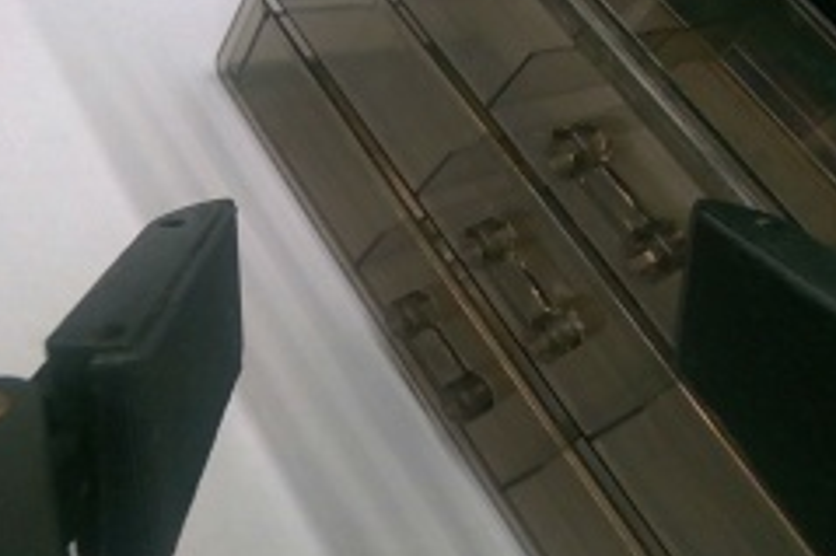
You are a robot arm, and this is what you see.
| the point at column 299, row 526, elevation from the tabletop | 0.0cm |
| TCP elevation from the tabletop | 8.9cm |
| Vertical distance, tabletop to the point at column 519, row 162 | 7.0cm |
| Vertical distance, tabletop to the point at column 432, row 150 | 5.2cm |
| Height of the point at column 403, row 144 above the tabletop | 4.6cm |
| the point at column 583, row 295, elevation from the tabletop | 6.2cm |
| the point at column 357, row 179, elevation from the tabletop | 2.5cm |
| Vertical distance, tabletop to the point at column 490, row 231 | 5.7cm |
